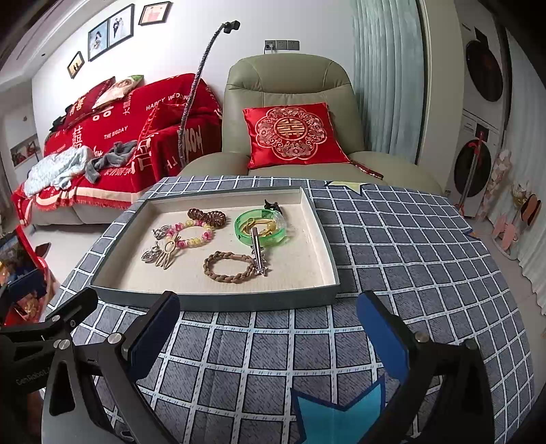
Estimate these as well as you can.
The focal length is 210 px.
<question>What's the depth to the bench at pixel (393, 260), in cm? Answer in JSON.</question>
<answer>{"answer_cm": 25.0}</answer>
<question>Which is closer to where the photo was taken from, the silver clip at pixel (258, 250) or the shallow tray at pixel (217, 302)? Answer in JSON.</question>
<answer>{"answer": "shallow tray"}</answer>
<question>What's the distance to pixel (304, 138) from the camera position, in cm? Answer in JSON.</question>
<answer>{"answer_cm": 80.2}</answer>
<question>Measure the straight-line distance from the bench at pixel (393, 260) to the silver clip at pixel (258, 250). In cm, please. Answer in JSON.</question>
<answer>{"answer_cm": 18.5}</answer>
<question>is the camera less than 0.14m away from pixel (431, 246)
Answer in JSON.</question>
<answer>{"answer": false}</answer>
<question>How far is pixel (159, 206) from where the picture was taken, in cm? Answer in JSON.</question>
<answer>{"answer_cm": 35.6}</answer>
